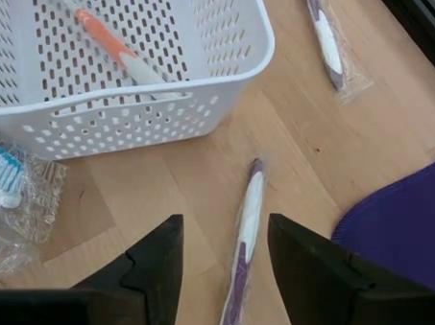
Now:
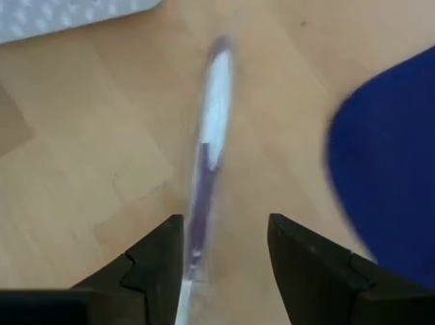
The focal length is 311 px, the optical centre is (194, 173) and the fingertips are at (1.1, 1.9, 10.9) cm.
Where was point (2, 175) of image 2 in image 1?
[90, 253]
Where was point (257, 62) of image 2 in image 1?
[283, 180]
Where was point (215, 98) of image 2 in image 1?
[251, 208]
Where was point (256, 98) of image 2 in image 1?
[282, 207]
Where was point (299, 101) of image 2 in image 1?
[312, 211]
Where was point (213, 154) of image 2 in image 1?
[248, 250]
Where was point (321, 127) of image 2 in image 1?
[328, 232]
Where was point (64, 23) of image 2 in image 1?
[145, 142]
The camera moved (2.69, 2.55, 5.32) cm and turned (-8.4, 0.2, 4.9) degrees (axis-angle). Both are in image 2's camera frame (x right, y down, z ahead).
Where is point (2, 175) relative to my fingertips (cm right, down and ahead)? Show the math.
In image 1: (90, 253)
Lens distortion: small
Corrected for the turn = (90, 253) rotated by (8.4, -0.2, -4.9) degrees = (97, 214)
Shift in x = 97 - 2 = 95 px
Pixels from centre = 97 - 194 = -97 px
Depth = (focal length * move right - pixels from centre * move ahead) / shift = (311 * 2.69 - (-97) * 5.32) / 95 = (836.59 - (-516.04)) / 95 = 1352.63 / 95 = 14.2 cm
Right of the camera = (x - centre x) * depth / focal length = (2 - 194) * 14.2 / 311 = -8.8 cm
Down from the camera = (y - centre y) * depth / focal length = (175 - 173) * 14.2 / 311 = 0.1 cm
From the fingertips = (right, down, depth) - fingertips = (-8.8, 0.1, 14.2) - (1.1, 1.9, 10.9) = (-9.9, -1.8, 3.3) cm
Would the fingertips close on that exact spot? no
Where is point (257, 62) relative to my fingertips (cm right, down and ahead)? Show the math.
In image 1: (283, 180)
Lens distortion: small
Corrected for the turn = (283, 180) rotated by (8.4, -0.2, -4.9) degrees = (281, 127)
Shift in y = 127 - 62 = 65 px
Pixels from centre = 127 - 173 = -46 px
Depth = (focal length * move down - pixels from centre * move ahead) / shift = (311 * 2.55 - (-46) * 5.32) / 65 = (793.05 - (-244.72)) / 65 = 1037.77 / 65 = 16.0 cm
Right of the camera = (x - centre x) * depth / focal length = (257 - 194) * 16.0 / 311 = 3.2 cm
Down from the camera = (y - centre y) * depth / focal length = (62 - 173) * 16.0 / 311 = -5.7 cm
From the fingertips = (right, down, depth) - fingertips = (3.2, -5.7, 16.0) - (1.1, 1.9, 10.9) = (2.1, -7.6, 5.1) cm
Would the fingertips close on that exact spot? no
